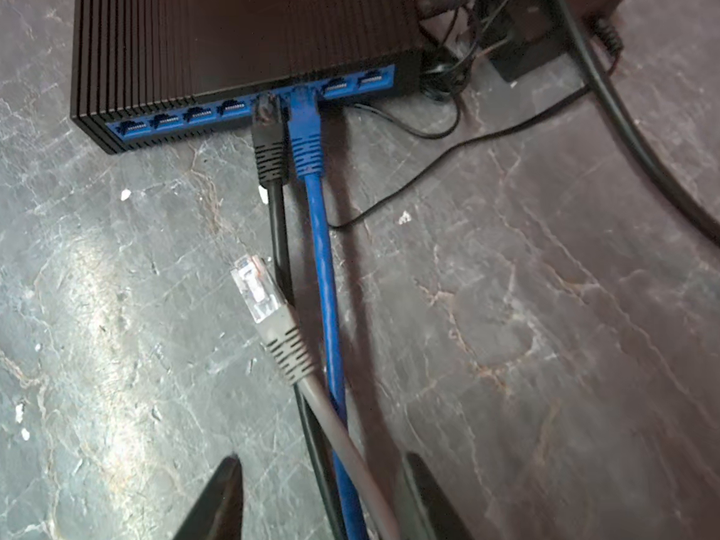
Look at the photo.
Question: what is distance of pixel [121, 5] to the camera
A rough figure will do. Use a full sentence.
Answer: Relative to the camera, pixel [121, 5] sits at a depth of 6 inches.

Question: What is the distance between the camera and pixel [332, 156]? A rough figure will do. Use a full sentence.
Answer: Seen from the camera, pixel [332, 156] lies at a depth of 7 inches.

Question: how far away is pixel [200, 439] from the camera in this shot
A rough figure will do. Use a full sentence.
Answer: By my estimate, pixel [200, 439] is 6 inches from the camera.

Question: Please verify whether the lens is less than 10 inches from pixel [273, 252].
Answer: Yes.

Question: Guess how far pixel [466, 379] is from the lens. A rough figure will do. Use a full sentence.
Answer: The range from the camera to pixel [466, 379] is 7 inches.

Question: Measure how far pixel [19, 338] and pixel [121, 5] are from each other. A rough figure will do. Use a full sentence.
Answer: The segment joining pixel [19, 338] and pixel [121, 5] has a length of 5 inches.

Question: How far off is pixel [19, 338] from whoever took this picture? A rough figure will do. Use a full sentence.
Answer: Pixel [19, 338] lies at roughly 6 inches from the camera.

